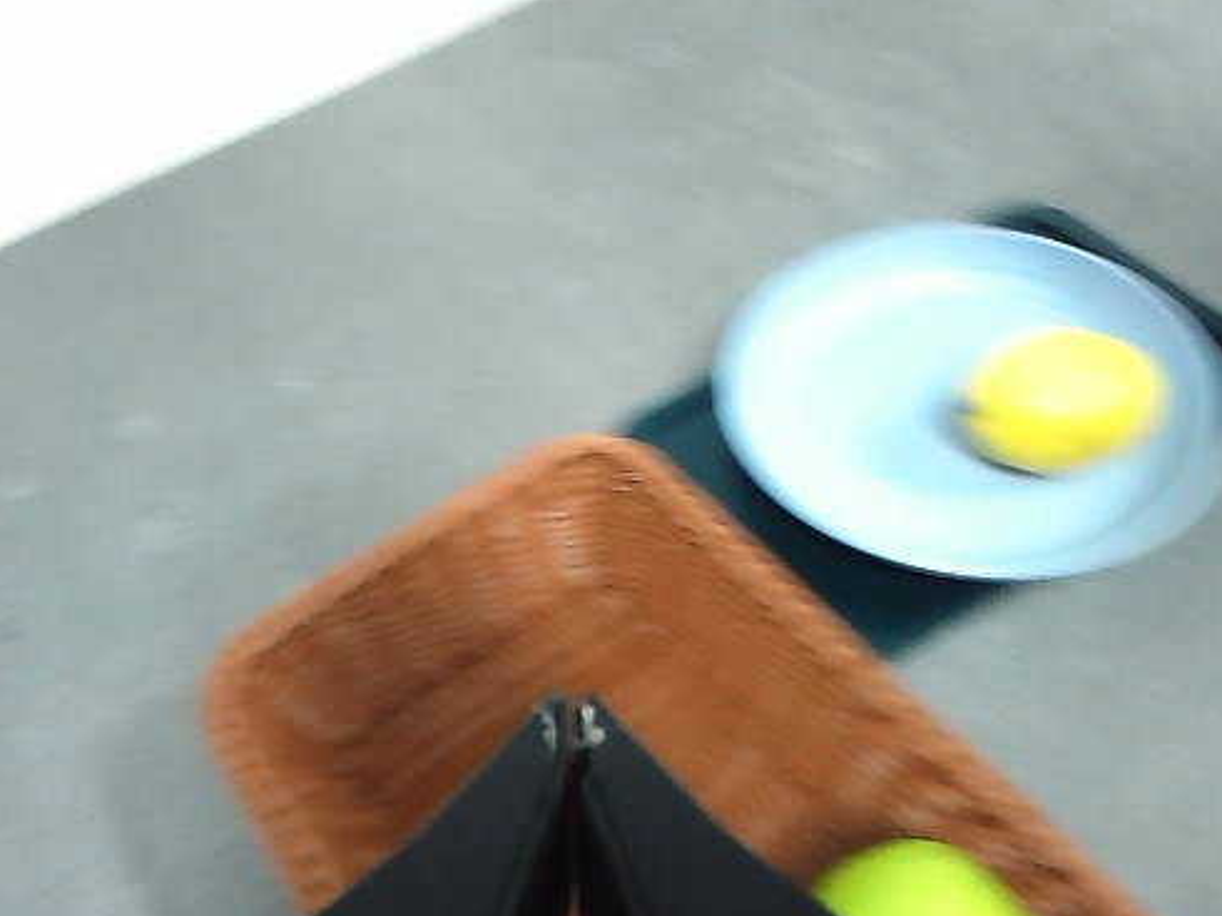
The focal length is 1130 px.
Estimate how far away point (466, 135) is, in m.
0.696
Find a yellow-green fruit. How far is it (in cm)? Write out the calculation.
Position in the image: (1058, 399)
Edges: (1037, 332), (1089, 464)
Span in pixels = √((1089 − 1037)² + (464 − 332)²) = 142 px
Physical span ≈ 5.7 cm
Depth = focal length × physical span ÷ span in pixels = 1130 × 5.7 ÷ 142 = 45.4 cm
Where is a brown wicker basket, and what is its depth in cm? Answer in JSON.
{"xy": [578, 573], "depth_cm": 47.5}
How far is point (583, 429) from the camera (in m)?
0.540
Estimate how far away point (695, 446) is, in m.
0.522
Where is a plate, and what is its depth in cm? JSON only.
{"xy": [847, 357], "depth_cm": 54.2}
